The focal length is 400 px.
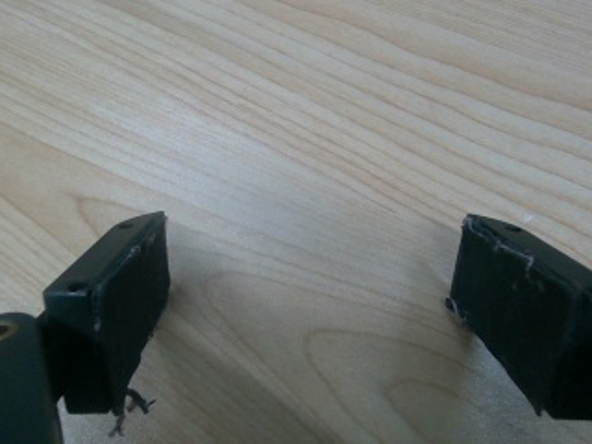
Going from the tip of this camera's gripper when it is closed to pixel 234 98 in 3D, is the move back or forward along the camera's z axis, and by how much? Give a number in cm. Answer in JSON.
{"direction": "forward", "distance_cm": 2.4}

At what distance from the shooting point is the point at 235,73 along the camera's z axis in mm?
142

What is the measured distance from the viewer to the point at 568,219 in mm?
126

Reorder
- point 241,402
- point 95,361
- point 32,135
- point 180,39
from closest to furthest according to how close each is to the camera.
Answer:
point 95,361 < point 241,402 < point 32,135 < point 180,39

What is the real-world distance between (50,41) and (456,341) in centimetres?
17.0

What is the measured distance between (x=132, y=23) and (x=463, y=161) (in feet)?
0.429

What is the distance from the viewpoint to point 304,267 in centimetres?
11.4

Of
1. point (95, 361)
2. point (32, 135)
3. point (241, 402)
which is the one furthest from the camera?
point (32, 135)

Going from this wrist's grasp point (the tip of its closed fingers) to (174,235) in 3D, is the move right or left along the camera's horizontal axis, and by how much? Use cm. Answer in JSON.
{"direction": "left", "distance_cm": 3.7}

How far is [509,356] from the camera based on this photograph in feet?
0.257

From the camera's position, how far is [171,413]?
0.098 meters

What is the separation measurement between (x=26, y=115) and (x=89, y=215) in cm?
4.6

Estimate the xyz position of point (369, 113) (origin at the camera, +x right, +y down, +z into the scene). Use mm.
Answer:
(24, -37, 138)

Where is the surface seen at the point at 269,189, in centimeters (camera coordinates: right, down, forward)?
(-0.8, -1.0, 12.3)

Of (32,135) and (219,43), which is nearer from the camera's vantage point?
(32,135)

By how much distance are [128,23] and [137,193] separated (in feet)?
0.249

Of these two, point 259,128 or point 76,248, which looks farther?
point 259,128

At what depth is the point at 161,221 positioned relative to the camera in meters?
0.088

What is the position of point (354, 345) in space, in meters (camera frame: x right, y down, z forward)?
(0.015, 0.033, 0.107)

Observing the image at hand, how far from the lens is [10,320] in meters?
0.060

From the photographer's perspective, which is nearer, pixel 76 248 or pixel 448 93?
pixel 76 248

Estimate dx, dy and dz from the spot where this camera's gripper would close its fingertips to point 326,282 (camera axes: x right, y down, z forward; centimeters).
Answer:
(0.7, 0.8, 0.1)

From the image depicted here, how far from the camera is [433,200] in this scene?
0.125 metres

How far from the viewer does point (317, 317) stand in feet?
0.359

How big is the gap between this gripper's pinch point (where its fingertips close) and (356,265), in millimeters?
16

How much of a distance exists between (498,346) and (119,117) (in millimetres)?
125

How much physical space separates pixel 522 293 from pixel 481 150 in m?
0.072
